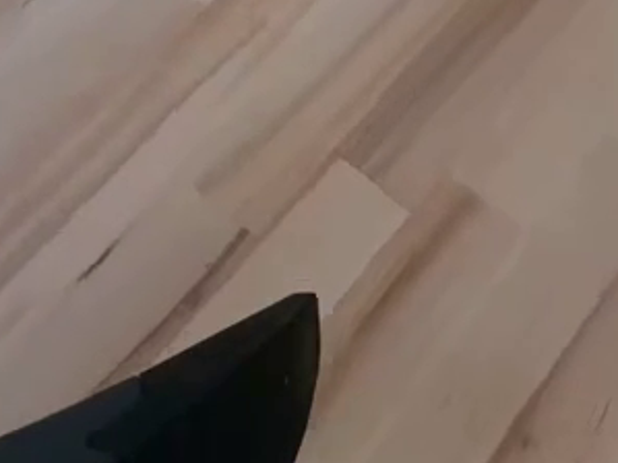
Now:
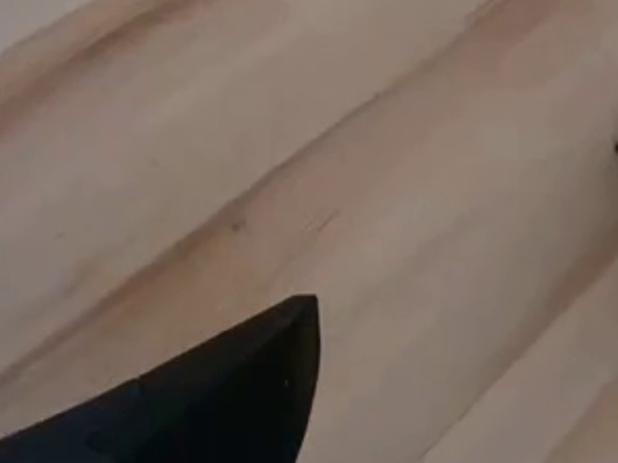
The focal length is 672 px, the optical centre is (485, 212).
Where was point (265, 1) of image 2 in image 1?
[496, 224]
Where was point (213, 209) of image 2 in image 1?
[502, 432]
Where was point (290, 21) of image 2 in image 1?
[522, 235]
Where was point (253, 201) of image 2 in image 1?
[533, 414]
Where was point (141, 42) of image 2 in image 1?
[407, 297]
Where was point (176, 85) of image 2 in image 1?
[444, 327]
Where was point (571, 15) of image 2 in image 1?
out of view
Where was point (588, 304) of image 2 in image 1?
out of view
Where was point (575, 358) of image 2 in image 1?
out of view
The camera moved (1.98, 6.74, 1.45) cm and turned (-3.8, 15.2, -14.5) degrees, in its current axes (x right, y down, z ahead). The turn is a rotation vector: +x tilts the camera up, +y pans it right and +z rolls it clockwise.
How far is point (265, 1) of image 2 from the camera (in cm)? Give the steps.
Match in image 1: (496, 224)
Lens distortion: small
With the camera's turn undone = (496, 224) rotated by (3.8, -15.2, 14.5) degrees = (318, 159)
Parallax in y = 159 - 1 = 158 px
Pixels from centre = 159 - 212 = -53 px
Depth = (focal length * move down - pixels from centre * move ahead) / parallax = (672 * 6.74 - (-53) * 1.45) / 158 = (4529.28 - (-76.85)) / 158 = 4606.13 / 158 = 29.2 cm
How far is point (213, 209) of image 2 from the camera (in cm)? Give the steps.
Match in image 1: (502, 432)
Lens distortion: small
With the camera's turn undone = (502, 432) rotated by (3.8, -15.2, 14.5) degrees = (272, 366)
Parallax in y = 366 - 209 = 157 px
Pixels from centre = 366 - 212 = 154 px
Depth = (focal length * move down - pixels from centre * move ahead) / parallax = (672 * 6.74 - 154 * 1.45) / 157 = (4529.28 - 223.3) / 157 = 4305.98 / 157 = 27.4 cm
